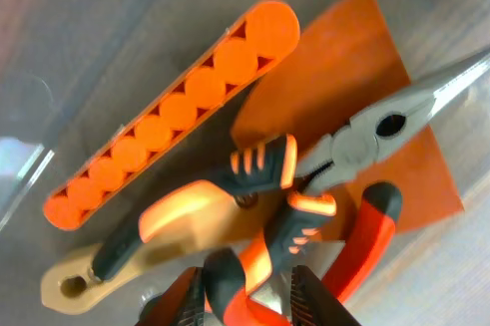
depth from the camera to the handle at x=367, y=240 Roughly 124 millimetres from the viewpoint.
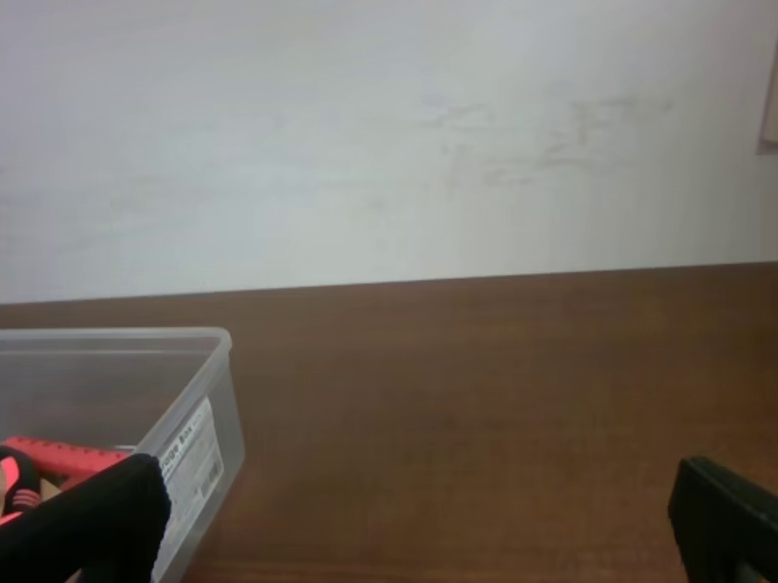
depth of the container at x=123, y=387 Roughly 369 millimetres from the viewpoint.
